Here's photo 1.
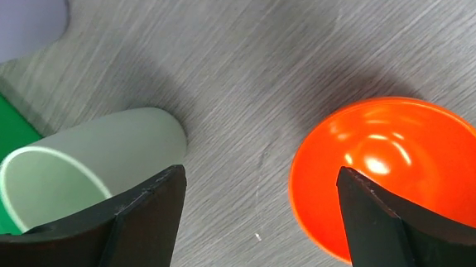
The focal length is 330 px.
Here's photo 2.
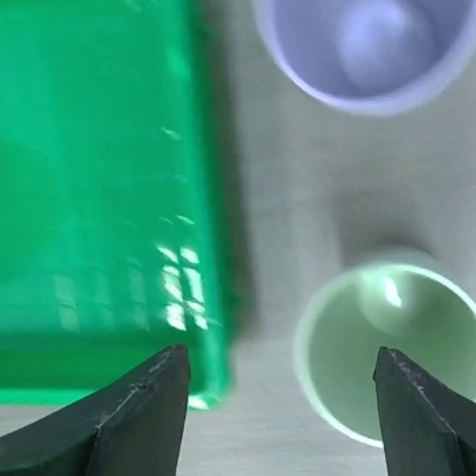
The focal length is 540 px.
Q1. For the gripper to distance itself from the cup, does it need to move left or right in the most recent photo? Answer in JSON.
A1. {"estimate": "left"}

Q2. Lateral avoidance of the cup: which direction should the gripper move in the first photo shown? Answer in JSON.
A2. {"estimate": "right"}

